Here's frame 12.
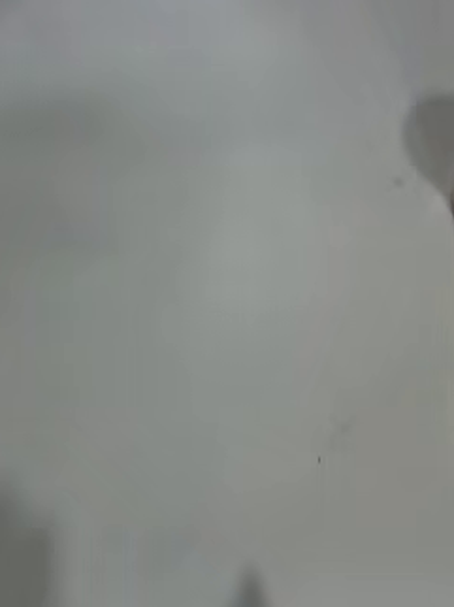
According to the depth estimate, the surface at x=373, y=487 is 13 inches from the camera.
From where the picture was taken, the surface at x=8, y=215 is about 15 inches away.
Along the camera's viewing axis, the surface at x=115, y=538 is 12 inches out.
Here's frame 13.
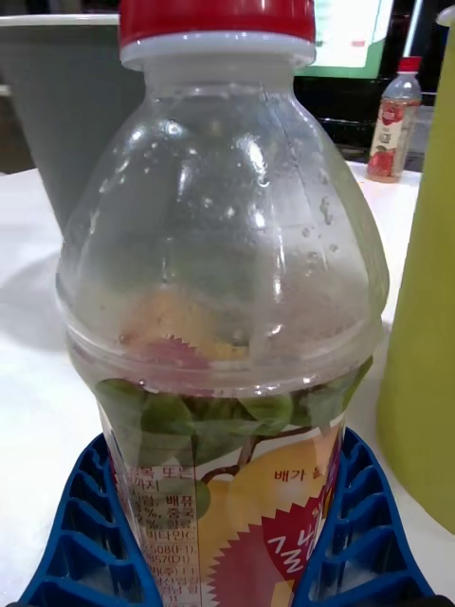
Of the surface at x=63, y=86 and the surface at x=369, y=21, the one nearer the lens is the surface at x=63, y=86.
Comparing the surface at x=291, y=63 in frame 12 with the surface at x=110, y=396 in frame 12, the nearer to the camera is the surface at x=110, y=396 in frame 12.
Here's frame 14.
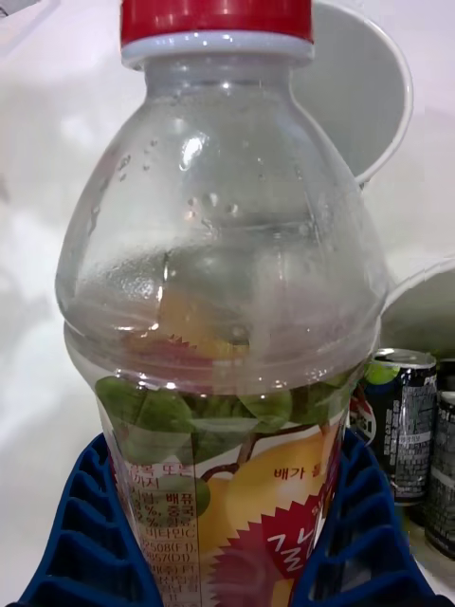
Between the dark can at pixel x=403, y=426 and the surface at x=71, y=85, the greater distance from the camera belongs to the surface at x=71, y=85.
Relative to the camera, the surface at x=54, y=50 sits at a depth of 25 inches.
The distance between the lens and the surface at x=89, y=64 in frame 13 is 7 inches.
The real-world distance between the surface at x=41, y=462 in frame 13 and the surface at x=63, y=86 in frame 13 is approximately 8 inches.
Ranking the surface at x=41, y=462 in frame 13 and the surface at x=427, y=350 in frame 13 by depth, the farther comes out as the surface at x=41, y=462 in frame 13.
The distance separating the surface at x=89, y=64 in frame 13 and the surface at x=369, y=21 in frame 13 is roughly 189 inches.
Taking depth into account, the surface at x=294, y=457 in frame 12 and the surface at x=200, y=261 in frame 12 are 4 inches apart.
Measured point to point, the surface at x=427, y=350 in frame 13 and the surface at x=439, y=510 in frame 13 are 4 inches apart.
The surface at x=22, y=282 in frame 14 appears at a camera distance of 20 inches.
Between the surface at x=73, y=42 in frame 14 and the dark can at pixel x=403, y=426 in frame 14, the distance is 30 inches.
